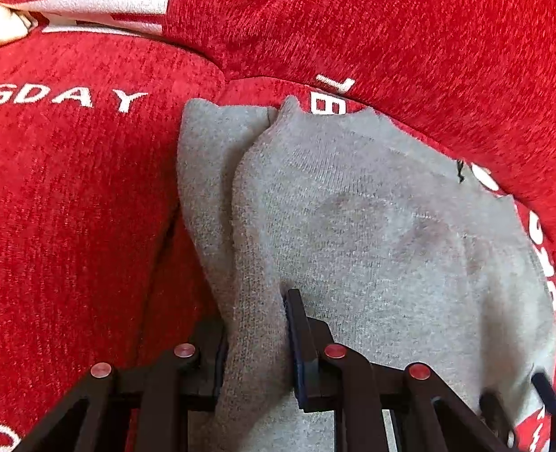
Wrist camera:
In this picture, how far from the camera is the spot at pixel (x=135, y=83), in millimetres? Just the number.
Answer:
183
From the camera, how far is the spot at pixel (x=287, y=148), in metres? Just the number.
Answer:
0.172
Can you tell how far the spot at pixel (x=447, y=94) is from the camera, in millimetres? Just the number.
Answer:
207
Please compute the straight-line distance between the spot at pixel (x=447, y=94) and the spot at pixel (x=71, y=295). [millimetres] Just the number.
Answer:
333
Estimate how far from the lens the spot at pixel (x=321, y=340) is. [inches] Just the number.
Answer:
3.4
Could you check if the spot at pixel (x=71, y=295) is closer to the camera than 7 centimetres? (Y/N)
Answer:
N.
